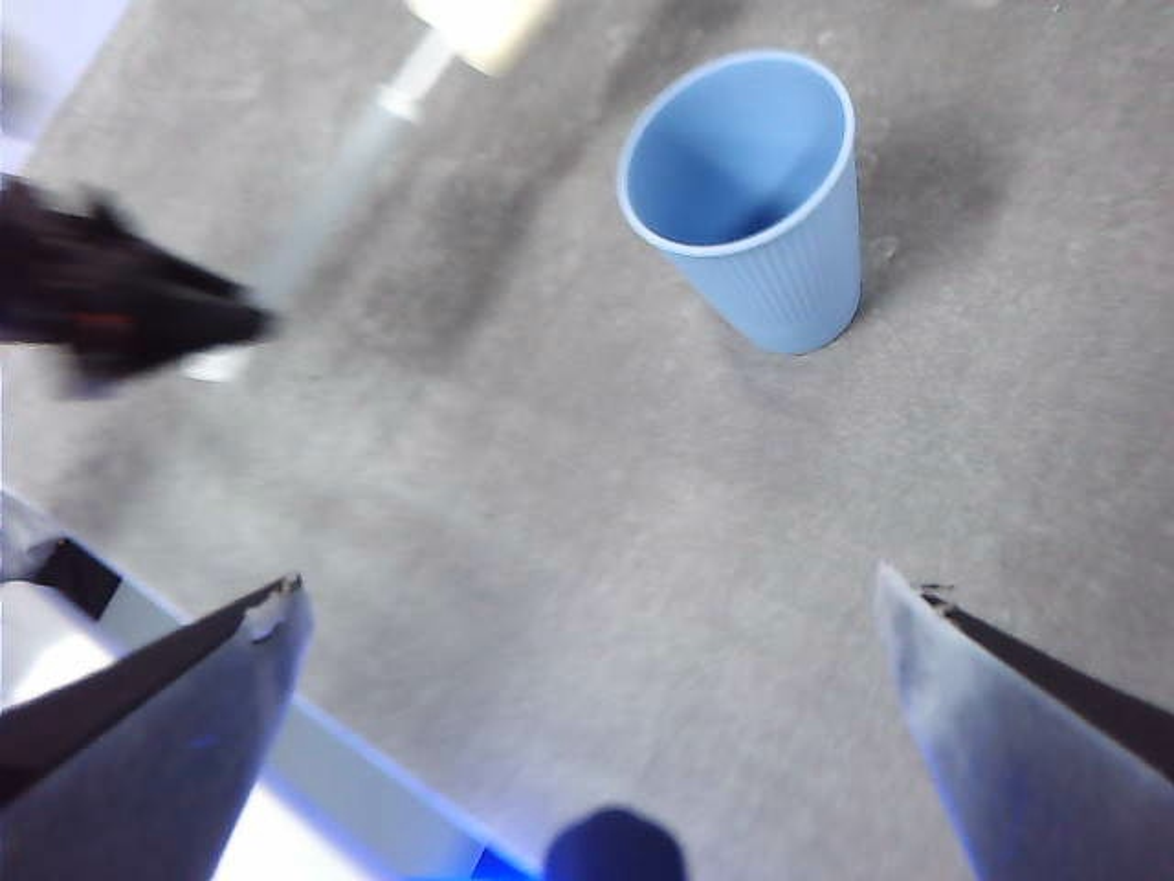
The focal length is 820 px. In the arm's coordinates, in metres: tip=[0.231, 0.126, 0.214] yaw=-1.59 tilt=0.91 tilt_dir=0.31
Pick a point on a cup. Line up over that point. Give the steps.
Cup: at (749, 193)
Spot straight below the gripper: (813, 748)
Error right in the picture: about 0.005 m (measured in the arm's xy plane; from this camera angle, the point appears left of the landing spot)
Error up in the picture: about 0.215 m
Picture right, in the arm's axes = (cos(yaw), sin(yaw)) = (cos(-1.59), sin(-1.59)) = (-0.019, -1.000)
Picture up, in the arm's axes = (-sin(yaw), cos(yaw)) = (1.000, -0.019)
Move = error right * picture right + error up * picture up = 0.005 * (-0.019, -1.000) + 0.215 * (1.000, -0.019) = (0.215, -0.009) m
Goal = tip + move = (0.231, 0.126) + (0.215, -0.009) = (0.446, 0.117) m
Length of the move = sqrt(0.215^2 + (-0.009)^2) = 0.215 m
Already lined up (within 0.02 m)? 0.215 >= 0.02, so no
